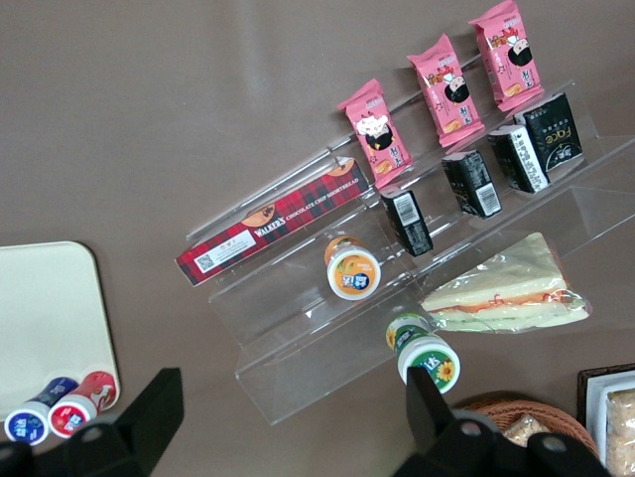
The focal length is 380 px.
the sandwich at pixel column 517, row 290 sideways correction: 18.6 cm right.
camera-to-biscuit box at pixel column 212, row 255 distance: 44.4 cm.
forward reach from fingertips to the sandwich at pixel column 517, row 290: 19.1 cm.
the biscuit box at pixel column 212, row 255 left-right offset from the jaws: 11.9 cm left.
